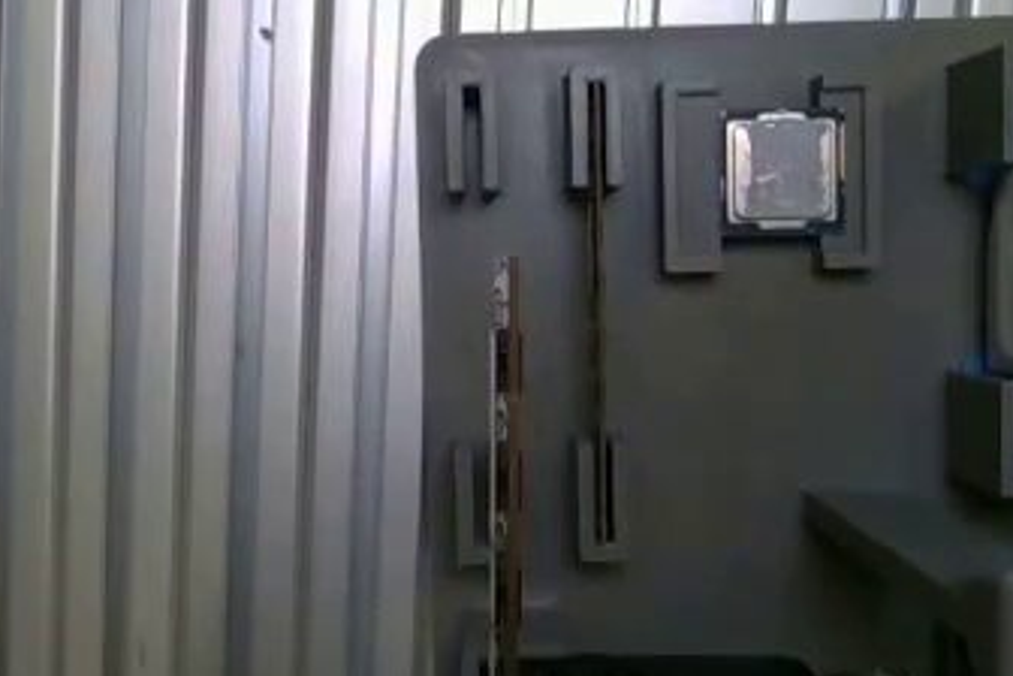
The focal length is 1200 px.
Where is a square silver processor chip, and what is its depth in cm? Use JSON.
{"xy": [785, 170], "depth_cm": 34.7}
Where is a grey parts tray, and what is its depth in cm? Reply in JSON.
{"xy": [779, 366], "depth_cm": 36.2}
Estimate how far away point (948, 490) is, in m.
0.363
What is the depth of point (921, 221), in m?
0.357
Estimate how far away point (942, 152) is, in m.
0.355
